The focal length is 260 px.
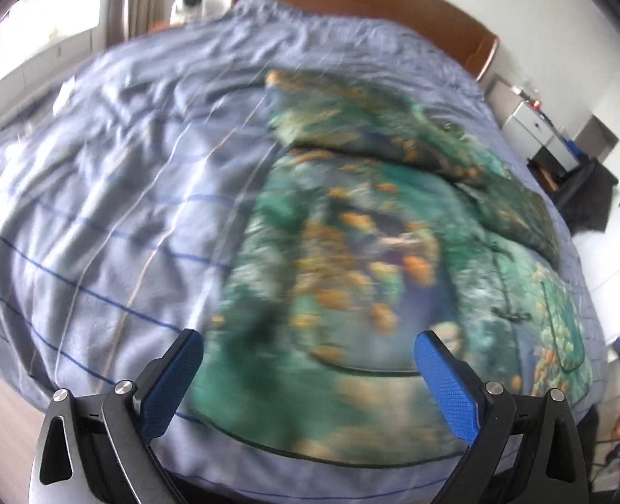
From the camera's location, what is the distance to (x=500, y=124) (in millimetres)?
1281

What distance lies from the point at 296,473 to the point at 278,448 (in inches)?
1.08

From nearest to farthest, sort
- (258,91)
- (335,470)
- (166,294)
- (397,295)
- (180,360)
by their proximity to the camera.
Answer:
(180,360), (335,470), (166,294), (397,295), (258,91)

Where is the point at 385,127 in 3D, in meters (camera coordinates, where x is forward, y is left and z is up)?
(0.310, -0.102, 0.167)

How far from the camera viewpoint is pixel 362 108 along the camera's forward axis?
321mm

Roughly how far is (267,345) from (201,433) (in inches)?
2.73

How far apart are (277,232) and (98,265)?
5.54 inches

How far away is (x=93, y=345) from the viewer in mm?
119

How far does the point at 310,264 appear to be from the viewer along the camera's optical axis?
0.18 metres

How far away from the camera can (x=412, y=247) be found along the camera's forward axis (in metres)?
0.21

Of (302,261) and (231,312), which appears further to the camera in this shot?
(302,261)

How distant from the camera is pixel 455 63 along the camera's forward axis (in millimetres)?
1104

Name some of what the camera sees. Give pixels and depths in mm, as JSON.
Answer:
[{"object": "green floral garment", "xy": [351, 250], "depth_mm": 192}, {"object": "bed", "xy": [100, 170], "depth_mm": 187}]

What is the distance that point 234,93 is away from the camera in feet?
1.04

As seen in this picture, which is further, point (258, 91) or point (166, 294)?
point (258, 91)

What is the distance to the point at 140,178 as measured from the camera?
0.658 feet

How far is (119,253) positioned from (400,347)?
0.701 feet

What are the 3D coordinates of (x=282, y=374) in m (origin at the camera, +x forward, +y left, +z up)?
(0.133, 0.015, -0.068)
